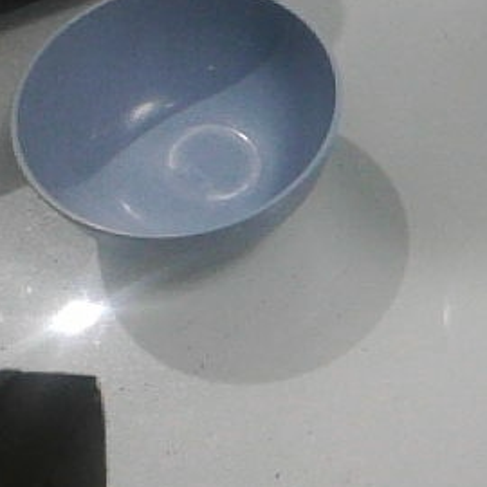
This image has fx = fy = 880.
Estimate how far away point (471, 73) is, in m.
0.442
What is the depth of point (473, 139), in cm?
42.0
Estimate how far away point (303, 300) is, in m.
0.380
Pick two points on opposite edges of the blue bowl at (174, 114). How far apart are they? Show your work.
Physical size ≈ 13.2 cm
Opposite edges: (13, 110), (336, 110)
Apparent size = 336 - 13 = 323 px
